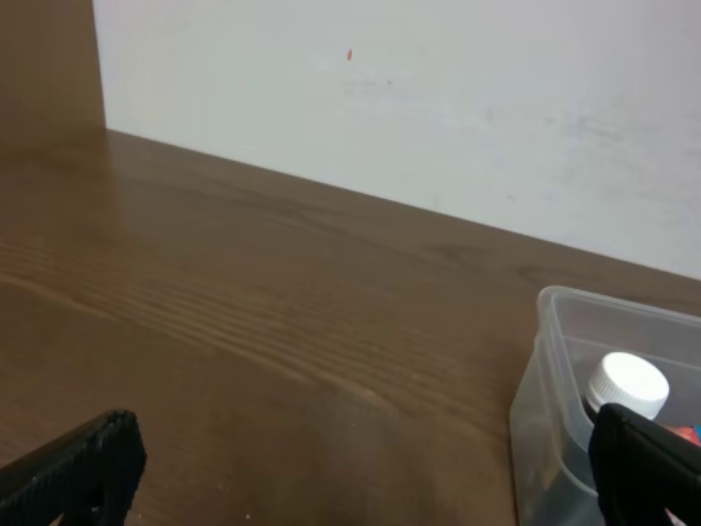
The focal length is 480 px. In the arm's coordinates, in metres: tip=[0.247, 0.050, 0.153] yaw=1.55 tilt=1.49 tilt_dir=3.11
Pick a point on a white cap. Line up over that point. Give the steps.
White cap: pixel (630, 385)
Spot straight below the gripper: below the picture
Gap right in the picture ≈ 0.132 m
Gap up in the picture ≈ 0.087 m
Picture right, in the arm's axes = (cos(yaw), sin(yaw)) = (cos(1.55), sin(1.55)) = (0.021, 1.000)
Picture up, in the arm's axes = (-sin(yaw), cos(yaw)) = (-1.000, 0.021)
Move = gap right × picture right + gap up × picture up = 0.132 × (0.021, 1.000) + 0.087 × (-1.000, 0.021) = (-0.084, 0.134) m
Goal = tip + move = (0.247, 0.050) + (-0.084, 0.134) = (0.163, 0.184) m
Distance to move = √((-0.084)² + 0.134²) = 0.158 m
Lined up before moving (within 0.02 m)? 0.158 ≥ 0.02, so no
